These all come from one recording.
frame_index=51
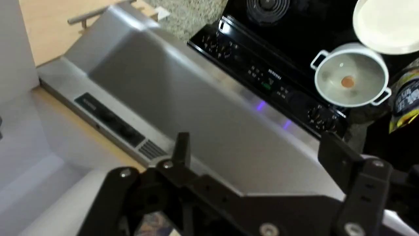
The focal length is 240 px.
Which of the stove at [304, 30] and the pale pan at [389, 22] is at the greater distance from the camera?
stove
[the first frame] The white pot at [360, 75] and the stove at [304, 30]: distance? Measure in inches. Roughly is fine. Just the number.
12
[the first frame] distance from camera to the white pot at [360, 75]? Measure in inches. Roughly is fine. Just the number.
38
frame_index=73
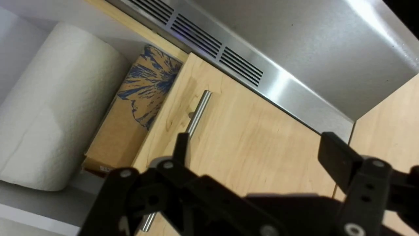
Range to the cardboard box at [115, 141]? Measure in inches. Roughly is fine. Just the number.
13
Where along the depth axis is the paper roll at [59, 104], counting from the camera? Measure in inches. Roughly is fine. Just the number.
16
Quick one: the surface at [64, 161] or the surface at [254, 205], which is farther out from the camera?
surface at [64, 161]
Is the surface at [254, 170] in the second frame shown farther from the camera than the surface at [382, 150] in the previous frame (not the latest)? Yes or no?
no
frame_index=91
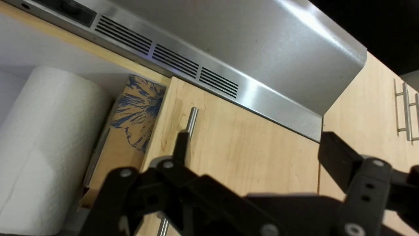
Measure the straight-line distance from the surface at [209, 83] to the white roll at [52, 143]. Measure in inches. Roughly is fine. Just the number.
12
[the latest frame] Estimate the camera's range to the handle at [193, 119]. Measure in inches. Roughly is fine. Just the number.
15
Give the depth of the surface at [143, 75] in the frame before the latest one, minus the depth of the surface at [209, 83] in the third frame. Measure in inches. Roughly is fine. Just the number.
-3
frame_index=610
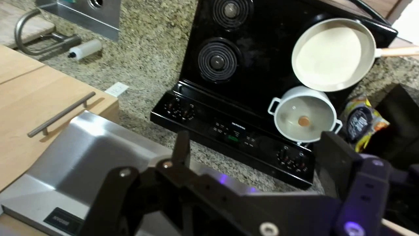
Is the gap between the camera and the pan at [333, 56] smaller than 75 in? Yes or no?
yes
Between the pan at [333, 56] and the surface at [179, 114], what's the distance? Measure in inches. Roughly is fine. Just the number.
28
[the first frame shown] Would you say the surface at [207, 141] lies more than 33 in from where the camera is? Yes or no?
no
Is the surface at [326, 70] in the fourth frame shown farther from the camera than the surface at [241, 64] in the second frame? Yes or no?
yes
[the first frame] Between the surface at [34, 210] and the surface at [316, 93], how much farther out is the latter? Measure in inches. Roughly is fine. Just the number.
20
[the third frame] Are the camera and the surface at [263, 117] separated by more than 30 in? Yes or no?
no
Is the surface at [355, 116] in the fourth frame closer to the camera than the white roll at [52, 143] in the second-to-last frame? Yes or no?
no
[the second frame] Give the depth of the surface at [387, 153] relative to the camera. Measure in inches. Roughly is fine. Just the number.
22
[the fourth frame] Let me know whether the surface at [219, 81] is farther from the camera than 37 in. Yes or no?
yes
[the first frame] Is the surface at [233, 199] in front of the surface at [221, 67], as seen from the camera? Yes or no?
yes
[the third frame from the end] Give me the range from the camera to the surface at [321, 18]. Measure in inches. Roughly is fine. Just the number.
14
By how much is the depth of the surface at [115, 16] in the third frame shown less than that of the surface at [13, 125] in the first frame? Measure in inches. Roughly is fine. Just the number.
3
